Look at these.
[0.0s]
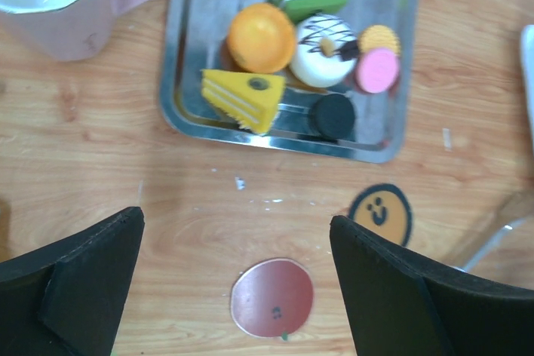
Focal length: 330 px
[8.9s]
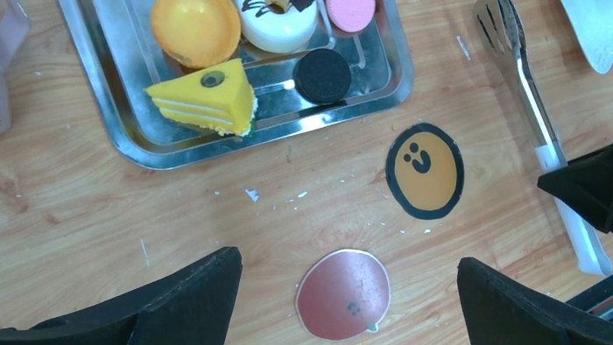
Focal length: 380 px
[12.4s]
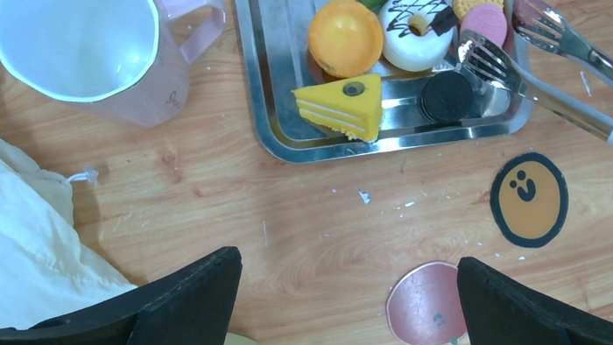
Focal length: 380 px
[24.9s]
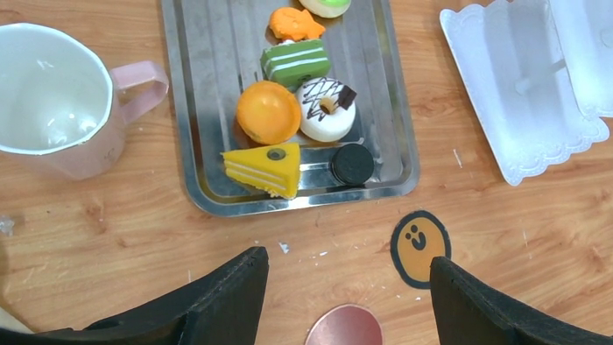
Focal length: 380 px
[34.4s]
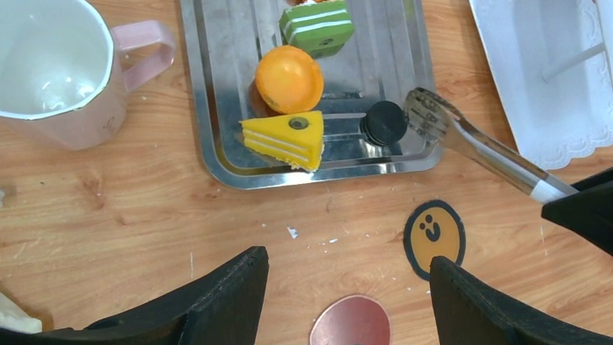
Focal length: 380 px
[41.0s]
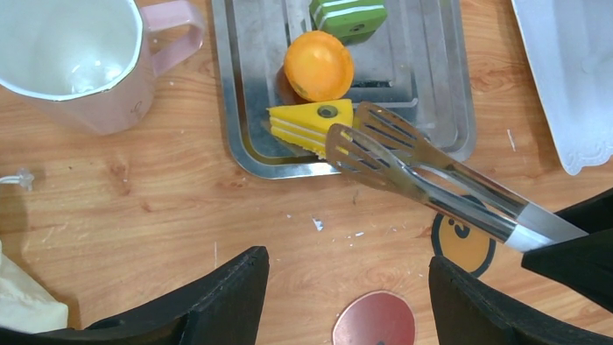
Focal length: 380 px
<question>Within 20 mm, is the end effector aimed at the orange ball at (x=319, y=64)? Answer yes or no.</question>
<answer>No.</answer>
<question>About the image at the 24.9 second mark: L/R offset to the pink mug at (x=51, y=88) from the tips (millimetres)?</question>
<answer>Maybe 231 mm left.</answer>
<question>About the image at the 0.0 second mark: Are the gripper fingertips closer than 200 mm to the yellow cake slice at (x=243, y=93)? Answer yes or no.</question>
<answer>Yes.</answer>
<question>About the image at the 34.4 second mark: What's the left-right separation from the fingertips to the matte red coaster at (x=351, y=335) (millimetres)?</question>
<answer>1 mm right or so.</answer>
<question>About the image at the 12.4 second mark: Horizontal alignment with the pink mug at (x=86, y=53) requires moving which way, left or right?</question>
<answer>From what I can see, left.</answer>
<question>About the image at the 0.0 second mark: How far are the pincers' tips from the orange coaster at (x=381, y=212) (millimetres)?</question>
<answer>That's about 258 mm.</answer>
